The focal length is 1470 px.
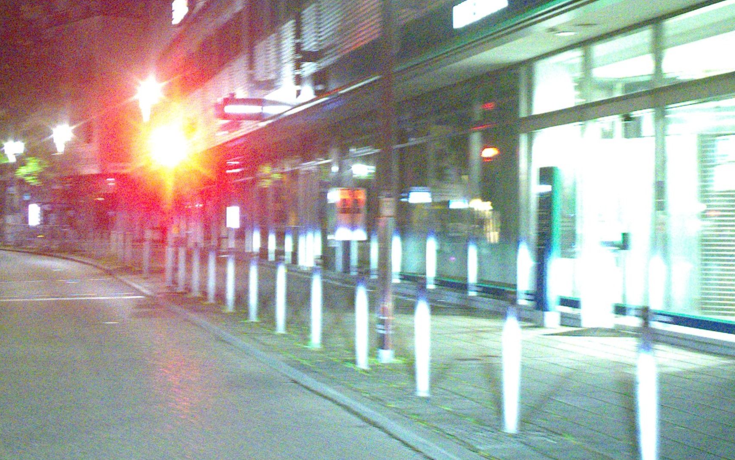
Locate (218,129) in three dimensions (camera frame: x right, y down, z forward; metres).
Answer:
(-4.19, -2.79, 41.18)

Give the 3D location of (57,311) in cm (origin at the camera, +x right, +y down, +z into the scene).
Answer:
(-492, 128, 2321)

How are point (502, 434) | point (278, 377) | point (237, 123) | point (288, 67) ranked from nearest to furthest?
point (502, 434)
point (278, 377)
point (288, 67)
point (237, 123)

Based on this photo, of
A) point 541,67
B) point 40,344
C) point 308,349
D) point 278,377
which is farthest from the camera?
point 541,67

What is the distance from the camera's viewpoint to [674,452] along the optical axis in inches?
341

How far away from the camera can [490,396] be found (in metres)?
11.3

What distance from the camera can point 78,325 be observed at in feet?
66.2

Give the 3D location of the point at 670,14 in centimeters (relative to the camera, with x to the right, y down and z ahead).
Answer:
(317, -224, 1536)

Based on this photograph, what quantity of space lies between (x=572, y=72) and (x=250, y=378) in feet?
29.6

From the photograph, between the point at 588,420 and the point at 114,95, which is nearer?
the point at 588,420

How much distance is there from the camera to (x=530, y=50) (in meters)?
18.4

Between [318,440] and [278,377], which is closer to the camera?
[318,440]

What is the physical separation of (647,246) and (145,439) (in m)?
8.48

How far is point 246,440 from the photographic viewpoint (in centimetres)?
981

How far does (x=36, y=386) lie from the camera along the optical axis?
13.0m

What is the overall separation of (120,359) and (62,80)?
2239 inches

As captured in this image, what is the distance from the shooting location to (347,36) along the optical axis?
24661 millimetres

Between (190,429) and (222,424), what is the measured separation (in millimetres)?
298

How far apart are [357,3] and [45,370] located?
37.6 ft

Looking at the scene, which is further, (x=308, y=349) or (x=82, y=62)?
(x=82, y=62)

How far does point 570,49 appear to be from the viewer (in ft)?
60.1

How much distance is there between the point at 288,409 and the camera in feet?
37.1

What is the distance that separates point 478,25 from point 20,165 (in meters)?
58.8
